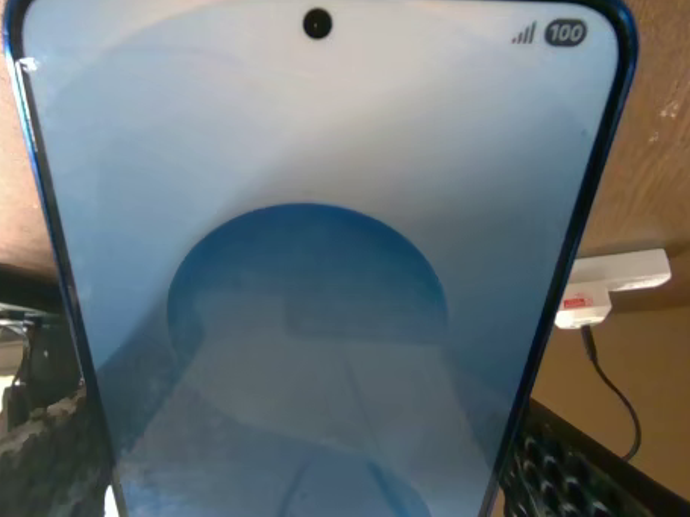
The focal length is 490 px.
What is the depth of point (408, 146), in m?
0.066
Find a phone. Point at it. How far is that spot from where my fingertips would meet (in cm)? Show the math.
Where the fingertips would meet: at (310, 419), depth: about 9.5 cm
Phone: at (319, 138), depth: about 6.6 cm
Ahead = object depth - fingertip depth = 6.6 - 9.5 = -2.9 cm
Right of the fingertips: about 0.1 cm
Down from the fingertips: about -4.8 cm
Straight-line distance = sqrt(ahead^2 + right^2 + down^2) = sqrt((-2.9)^2 + 0.1^2 + (-4.8)^2) = 5.6 cm
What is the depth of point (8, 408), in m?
0.463
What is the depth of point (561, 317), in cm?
45.3
